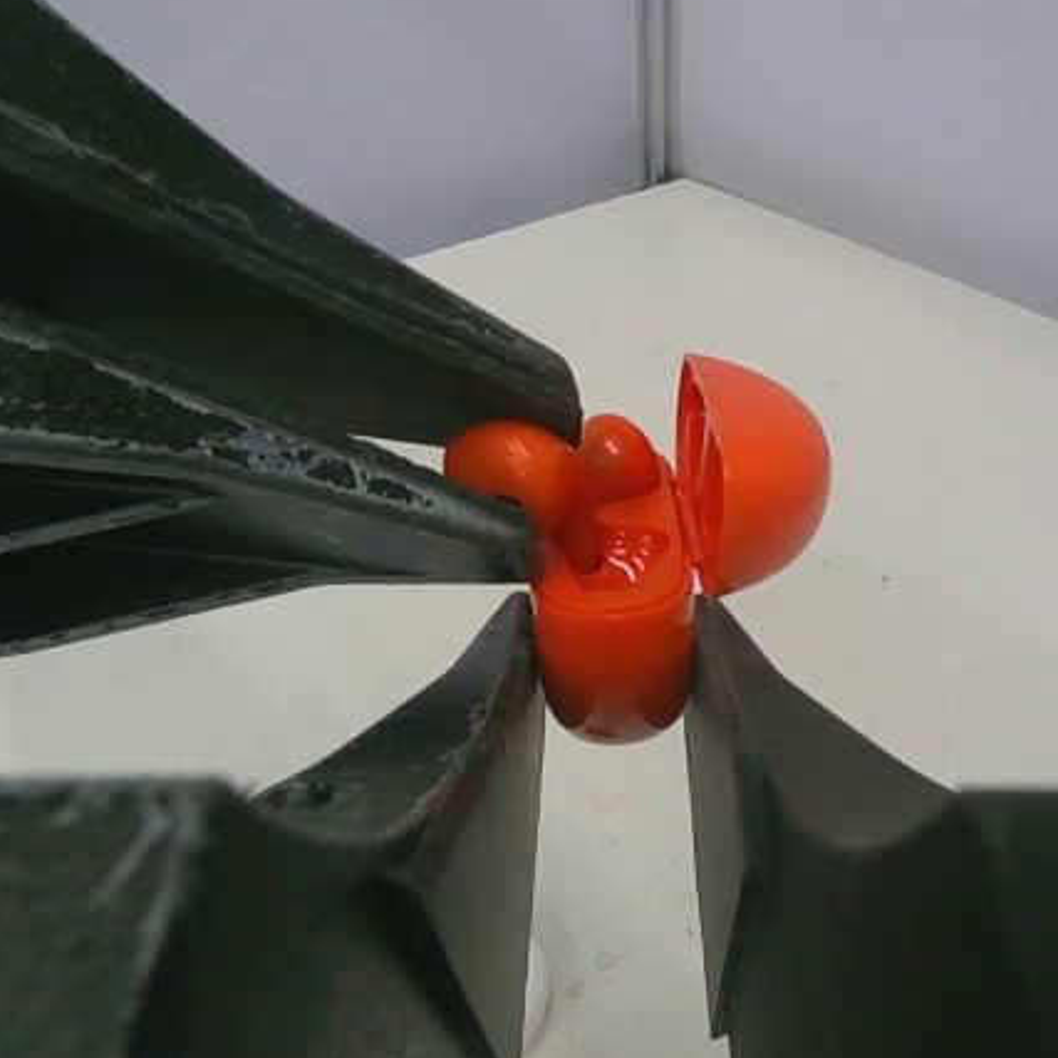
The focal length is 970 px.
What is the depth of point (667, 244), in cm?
76.5
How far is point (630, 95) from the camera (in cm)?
90.3
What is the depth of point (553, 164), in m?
0.89
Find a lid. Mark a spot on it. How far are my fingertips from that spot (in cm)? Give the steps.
Where the fingertips would meet: pixel (618, 616), depth ≈ 14.9 cm
Lid: pixel (754, 464), depth ≈ 11.2 cm
Forward = object depth − fingertip depth = 11.2 − 14.9 = -3.7 cm
Right of the fingertips ≈ 1.6 cm
Down from the fingertips ≈ -2.2 cm
Distance = √(forward² + right² + down²) = √((-3.7)² + 1.6² + (-2.2)²) = 4.6 cm
